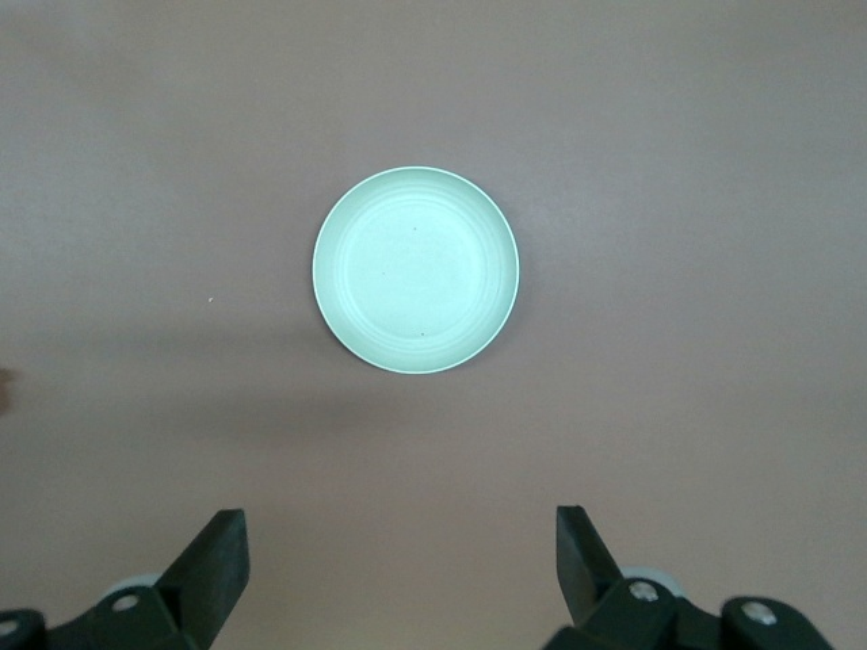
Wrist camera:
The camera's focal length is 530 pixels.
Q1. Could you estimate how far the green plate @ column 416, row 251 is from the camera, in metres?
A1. 0.585

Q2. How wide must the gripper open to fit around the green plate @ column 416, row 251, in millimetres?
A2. 223

